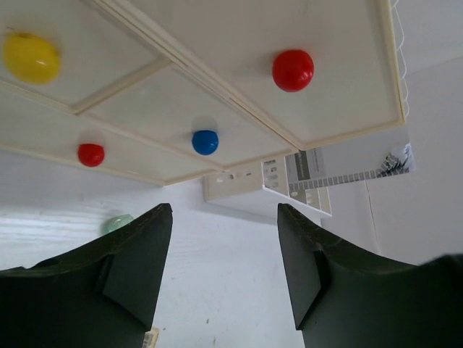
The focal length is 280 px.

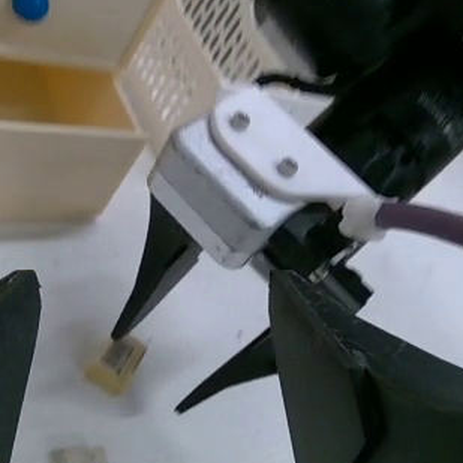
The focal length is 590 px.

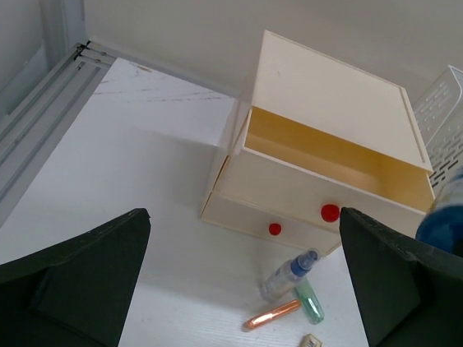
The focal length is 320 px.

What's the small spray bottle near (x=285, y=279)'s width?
1.2 inches
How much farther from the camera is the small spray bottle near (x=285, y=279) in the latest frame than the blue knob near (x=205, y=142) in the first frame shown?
8.3 inches
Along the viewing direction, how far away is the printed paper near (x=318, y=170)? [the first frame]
17.8 inches
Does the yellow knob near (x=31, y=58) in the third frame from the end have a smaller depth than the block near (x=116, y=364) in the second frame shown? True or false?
True
